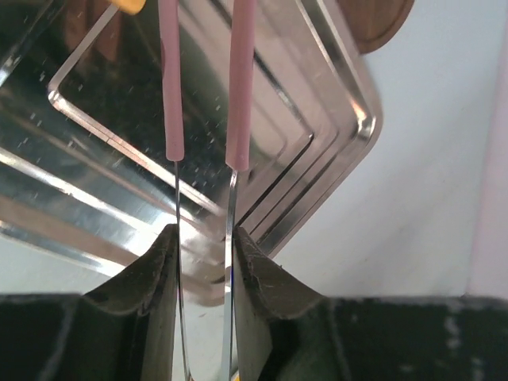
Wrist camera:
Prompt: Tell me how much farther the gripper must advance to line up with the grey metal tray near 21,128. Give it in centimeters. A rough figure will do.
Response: 7 cm ahead.

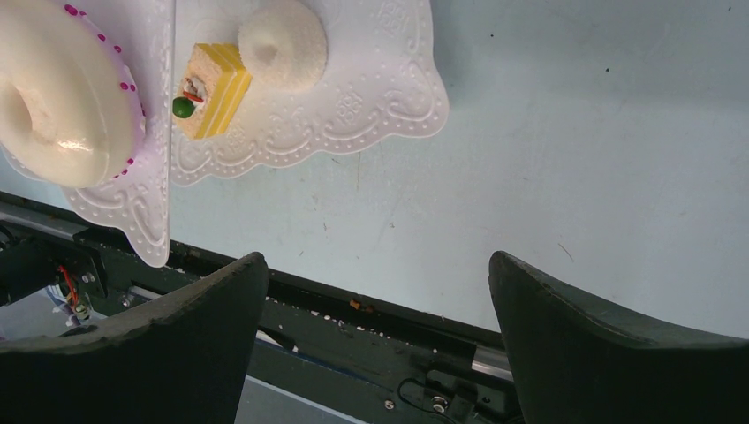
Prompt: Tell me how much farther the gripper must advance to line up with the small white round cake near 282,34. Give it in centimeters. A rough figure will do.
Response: 15 cm ahead.

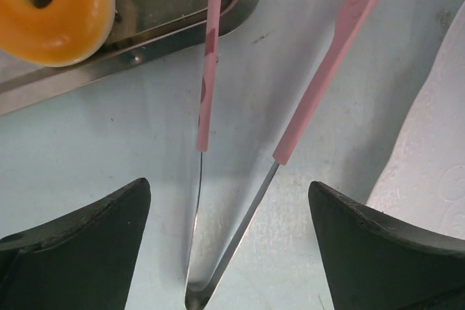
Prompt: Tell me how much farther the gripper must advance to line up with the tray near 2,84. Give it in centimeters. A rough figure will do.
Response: 6 cm ahead.

